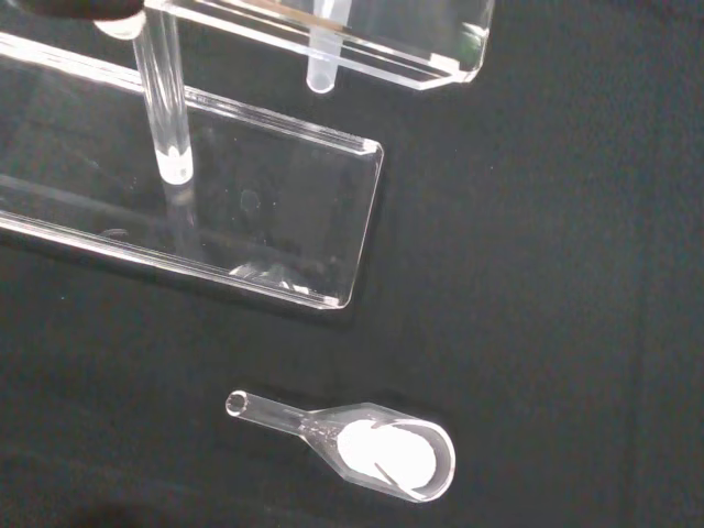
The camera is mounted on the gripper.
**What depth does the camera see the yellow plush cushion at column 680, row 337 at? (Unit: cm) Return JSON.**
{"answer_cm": null}

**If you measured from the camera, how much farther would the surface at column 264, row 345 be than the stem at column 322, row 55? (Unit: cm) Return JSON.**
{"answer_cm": 15.3}

